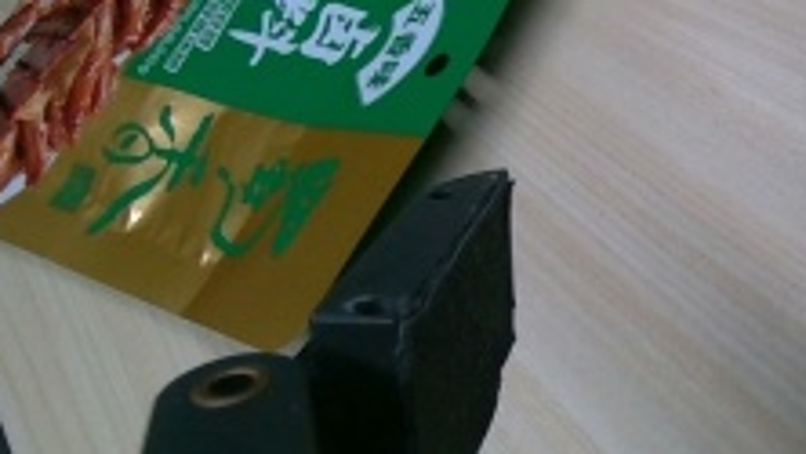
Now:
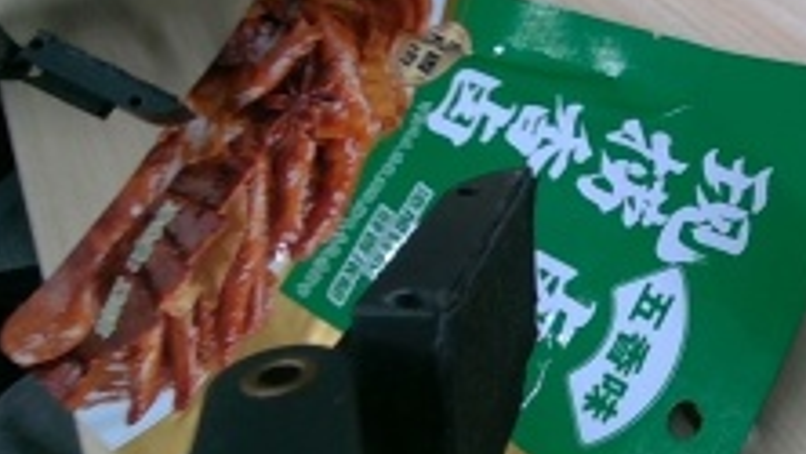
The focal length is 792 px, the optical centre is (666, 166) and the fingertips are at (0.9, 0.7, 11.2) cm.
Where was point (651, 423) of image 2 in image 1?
[414, 75]
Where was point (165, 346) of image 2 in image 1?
[17, 145]
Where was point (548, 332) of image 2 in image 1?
[342, 56]
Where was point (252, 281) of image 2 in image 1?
[97, 75]
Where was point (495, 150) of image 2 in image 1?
out of view
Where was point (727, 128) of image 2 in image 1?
out of view
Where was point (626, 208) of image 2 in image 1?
out of view
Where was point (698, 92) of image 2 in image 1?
out of view
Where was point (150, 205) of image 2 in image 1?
[4, 55]
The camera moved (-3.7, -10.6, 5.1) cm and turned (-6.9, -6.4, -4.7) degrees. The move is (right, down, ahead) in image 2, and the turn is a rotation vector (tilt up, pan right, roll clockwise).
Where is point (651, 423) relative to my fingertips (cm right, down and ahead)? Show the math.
Same point in image 1: (414, 75)
Lens distortion: small
Without the rotation = (414, 75) rotated by (6.9, 6.4, 4.7) degrees = (516, -36)
Shift in y = -36 - 423 = -459 px
Pixels from centre = -36 - 166 = -202 px
Depth = (focal length · move down - pixels from centre · move ahead) / shift = (792 · (-10.6) - (-202) · 5.1) / (-459) = (-8395.2 - (-1030.2)) / (-459) = -7365 / (-459) = 16.0 cm
Right of the camera = (x - centre x) · depth / focal length = (651 - 666) · 16.0 / 792 = -0.3 cm
Down from the camera = (y - centre y) · depth / focal length = (423 - 166) · 16.0 / 792 = 5.2 cm
From the fingertips = (right, down, depth) - fingertips = (-0.3, 5.2, 16.0) - (0.9, 0.7, 11.2) = (-1.2, 4.5, 4.8) cm
Between the fingers? no
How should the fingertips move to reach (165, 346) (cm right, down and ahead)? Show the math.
Same point in image 1: (17, 145)
Lens distortion: small
Without the rotation = (17, 145) rotated by (6.9, 6.4, 4.7) degrees = (153, 8)
Shift in y = 8 - 346 = -338 px
Pixels from centre = 8 - 166 = -158 px
Depth = (focal length · move down - pixels from centre · move ahead) / shift = (792 · (-10.6) - (-158) · 5.1) / (-338) = (-8395.2 - (-805.8)) / (-338) = -7589.4 / (-338) = 22.5 cm
Right of the camera ≈ -14.4 cm
Down from the camera ≈ 5.2 cm
From the fingertips = (right, down, depth) - fingertips = (-14.4, 5.2, 22.5) - (0.9, 0.7, 11.2) = (-15.3, 4.5, 11.3) cm
Between the fingers? no
